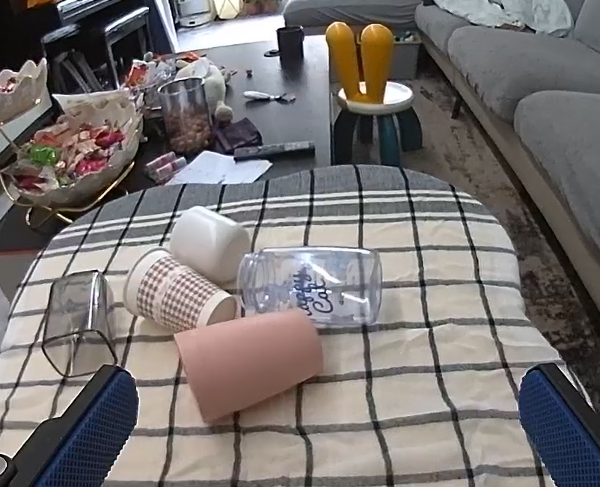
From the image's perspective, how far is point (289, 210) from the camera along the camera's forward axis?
575 mm

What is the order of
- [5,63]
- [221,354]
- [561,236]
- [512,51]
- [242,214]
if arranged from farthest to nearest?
1. [5,63]
2. [512,51]
3. [561,236]
4. [242,214]
5. [221,354]

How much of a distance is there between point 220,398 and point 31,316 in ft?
0.973

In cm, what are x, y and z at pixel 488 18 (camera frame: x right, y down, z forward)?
(77.6, -94.1, 164.1)

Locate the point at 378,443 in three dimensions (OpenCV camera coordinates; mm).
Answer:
(58, 153, 326)

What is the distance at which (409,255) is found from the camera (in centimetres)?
48.8

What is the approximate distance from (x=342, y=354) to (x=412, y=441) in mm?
105

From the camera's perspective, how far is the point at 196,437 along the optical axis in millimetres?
345

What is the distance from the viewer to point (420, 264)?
1.555ft

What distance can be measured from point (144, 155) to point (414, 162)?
101.8 centimetres

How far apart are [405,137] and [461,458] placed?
145.3 centimetres

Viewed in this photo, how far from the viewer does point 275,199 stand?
0.595 m

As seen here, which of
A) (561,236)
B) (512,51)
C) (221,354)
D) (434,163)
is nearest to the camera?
(221,354)

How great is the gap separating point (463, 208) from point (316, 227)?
0.181m

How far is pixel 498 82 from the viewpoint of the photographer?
1200 millimetres

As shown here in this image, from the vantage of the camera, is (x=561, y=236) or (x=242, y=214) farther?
(x=561, y=236)

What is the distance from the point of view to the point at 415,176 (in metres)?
0.606

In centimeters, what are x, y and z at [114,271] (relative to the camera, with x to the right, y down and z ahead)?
(-22.2, 3.4, 51.9)

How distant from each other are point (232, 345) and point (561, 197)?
0.888 metres

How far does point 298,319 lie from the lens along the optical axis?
36.1cm

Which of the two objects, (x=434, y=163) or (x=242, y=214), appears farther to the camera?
(x=434, y=163)

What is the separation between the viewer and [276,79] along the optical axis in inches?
50.38

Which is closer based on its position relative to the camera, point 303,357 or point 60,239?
point 303,357
